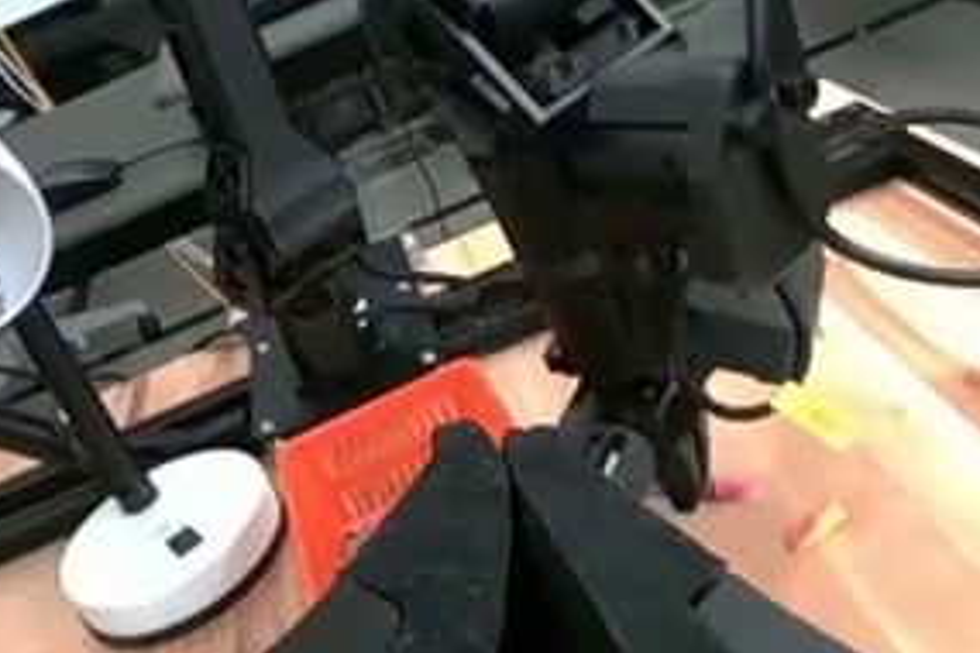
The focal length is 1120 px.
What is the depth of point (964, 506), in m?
0.449
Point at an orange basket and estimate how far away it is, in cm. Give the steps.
Pixel: (352, 469)
Edge pixels: (291, 529), (479, 368)
Span in pixels = sqrt((479 - 291)^2 + (529 - 368)^2) = 248 px
True span ≈ 12.5 cm
Depth = focal length * true span / span in pixels = 1120 * 12.5 / 248 = 56.5 cm
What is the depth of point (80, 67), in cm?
309.5
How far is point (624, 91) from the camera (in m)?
0.379
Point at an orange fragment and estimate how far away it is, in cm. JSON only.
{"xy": [816, 527], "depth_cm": 47.0}
